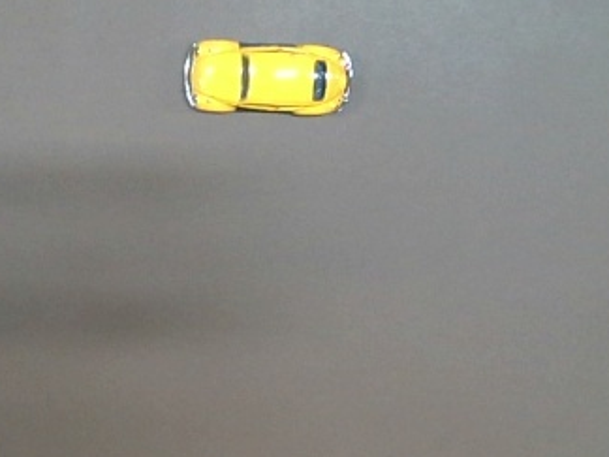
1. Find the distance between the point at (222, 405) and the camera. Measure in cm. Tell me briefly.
It's roughly 55.6 cm from the lens.
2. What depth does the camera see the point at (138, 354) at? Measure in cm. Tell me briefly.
54.4 cm or so.
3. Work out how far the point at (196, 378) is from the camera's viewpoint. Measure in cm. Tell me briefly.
55.0 cm or so.
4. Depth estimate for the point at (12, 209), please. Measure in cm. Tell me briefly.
The point at (12, 209) sits about 51.7 cm away.
